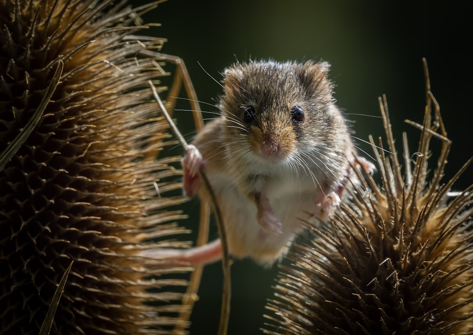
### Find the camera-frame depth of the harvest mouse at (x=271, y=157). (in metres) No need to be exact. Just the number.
0.16

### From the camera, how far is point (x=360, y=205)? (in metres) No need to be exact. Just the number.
0.16

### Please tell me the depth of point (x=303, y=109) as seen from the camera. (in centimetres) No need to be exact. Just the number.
16

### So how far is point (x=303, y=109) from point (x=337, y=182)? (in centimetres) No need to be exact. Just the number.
2

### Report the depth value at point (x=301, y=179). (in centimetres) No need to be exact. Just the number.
17

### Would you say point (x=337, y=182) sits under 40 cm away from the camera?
Yep.

